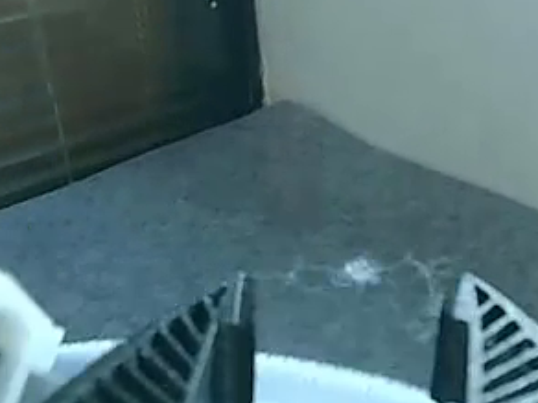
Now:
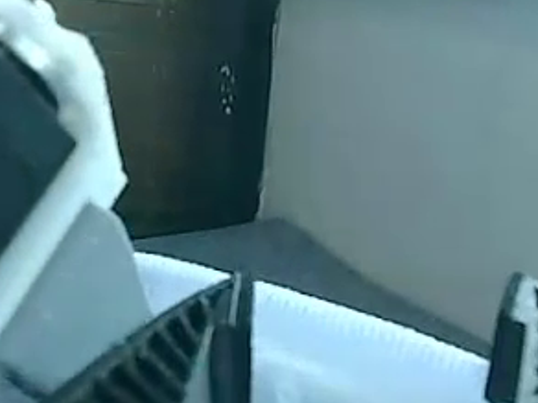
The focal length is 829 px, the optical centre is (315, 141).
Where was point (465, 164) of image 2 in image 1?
[452, 28]
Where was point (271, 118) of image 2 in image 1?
[257, 4]
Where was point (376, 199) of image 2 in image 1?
[372, 73]
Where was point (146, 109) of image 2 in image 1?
[131, 19]
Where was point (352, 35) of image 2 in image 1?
out of view
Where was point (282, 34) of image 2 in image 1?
out of view
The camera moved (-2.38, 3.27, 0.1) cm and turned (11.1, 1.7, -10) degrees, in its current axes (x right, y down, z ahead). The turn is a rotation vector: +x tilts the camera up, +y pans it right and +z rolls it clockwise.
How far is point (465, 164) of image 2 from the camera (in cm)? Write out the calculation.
In image 1: (452, 28)
Lens distortion: small
Corrected for the turn = (452, 28) rotated by (-11.1, -1.7, 10) degrees = (430, 212)
Parallax in y = 212 - 164 = 48 px
Pixels from centre = 212 - 141 = 71 px
Depth = (focal length * move down - pixels from centre * move ahead) / parallax = (829 * 3.27 - 71 * 0.1) / 48 = (2710.83 - 7.1) / 48 = 2703.73 / 48 = 56.3 cm
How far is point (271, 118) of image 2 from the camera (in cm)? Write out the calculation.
In image 1: (257, 4)
Lens distortion: small
Corrected for the turn = (257, 4) rotated by (-11.1, -1.7, 10) degrees = (244, 155)
Parallax in y = 155 - 118 = 37 px
Pixels from centre = 155 - 141 = 14 px
Depth = (focal length * move down - pixels from centre * move ahead) / parallax = (829 * 3.27 - 14 * 0.1) / 37 = (2710.83 - 1.4) / 37 = 2709.43 / 37 = 73.2 cm
